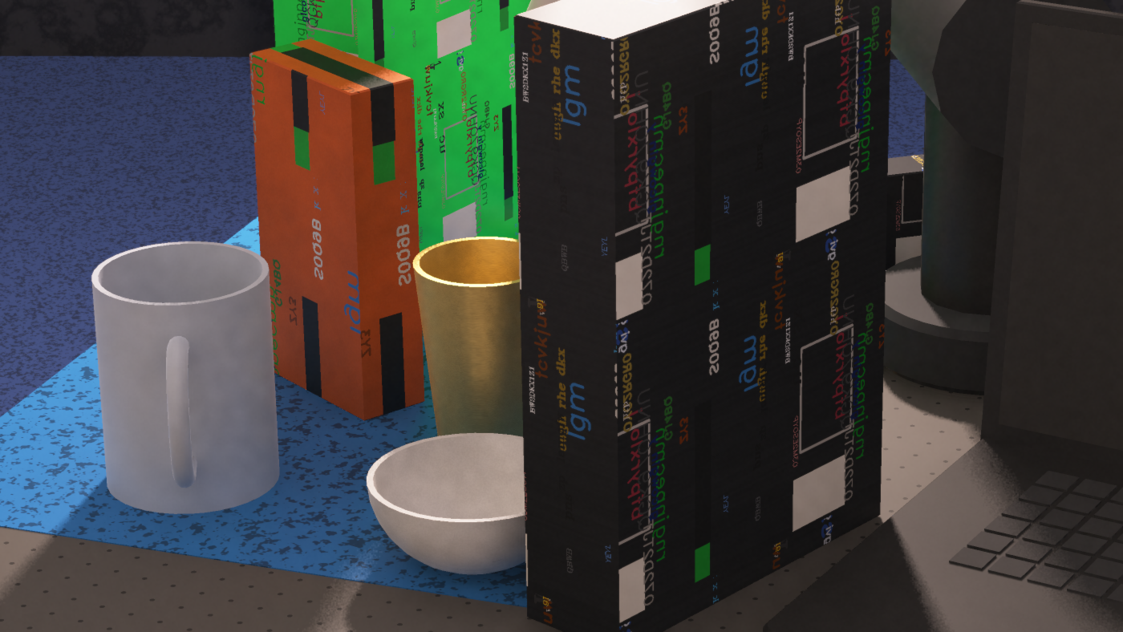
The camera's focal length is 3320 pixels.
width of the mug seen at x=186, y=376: 0.08 m.
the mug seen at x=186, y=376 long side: 0.14 m.
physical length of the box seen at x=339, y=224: 0.19 m.
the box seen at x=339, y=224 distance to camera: 1.65 m.
